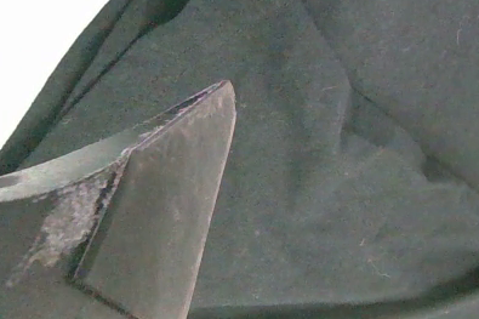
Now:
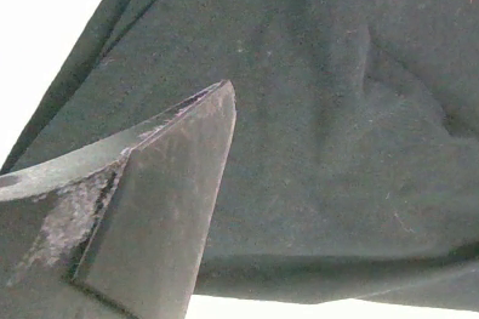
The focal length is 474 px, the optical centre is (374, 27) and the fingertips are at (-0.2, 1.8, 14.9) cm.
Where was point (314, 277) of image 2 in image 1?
out of view
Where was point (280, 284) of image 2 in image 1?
out of view
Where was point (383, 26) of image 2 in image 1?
[365, 71]
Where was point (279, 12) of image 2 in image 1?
[255, 66]
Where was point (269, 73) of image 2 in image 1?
[243, 126]
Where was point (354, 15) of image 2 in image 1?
[333, 69]
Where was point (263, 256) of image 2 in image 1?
[229, 308]
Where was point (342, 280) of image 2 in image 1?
out of view
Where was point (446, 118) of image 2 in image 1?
[427, 160]
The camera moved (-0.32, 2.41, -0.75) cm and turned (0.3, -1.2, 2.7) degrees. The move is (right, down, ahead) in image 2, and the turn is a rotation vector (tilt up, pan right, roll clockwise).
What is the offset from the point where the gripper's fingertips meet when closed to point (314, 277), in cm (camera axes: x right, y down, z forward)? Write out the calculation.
Same point in image 1: out of view, so can't triangulate
Depth by eye ≈ 23.7 cm
Right of the camera ≈ -3.1 cm
Down from the camera ≈ 12.8 cm
Offset = (right, down, depth) - fingertips = (-3.1, 12.8, 23.7) - (-0.2, 1.8, 14.9) = (-2.9, 11.0, 8.8) cm
Between the fingers? no
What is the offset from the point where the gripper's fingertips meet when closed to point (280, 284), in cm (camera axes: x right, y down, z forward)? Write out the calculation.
Same point in image 1: out of view, so can't triangulate
Depth by eye ≈ 22.6 cm
Right of the camera ≈ -4.6 cm
Down from the camera ≈ 12.5 cm
Offset = (right, down, depth) - fingertips = (-4.6, 12.5, 22.6) - (-0.2, 1.8, 14.9) = (-4.4, 10.7, 7.7) cm
Between the fingers? no
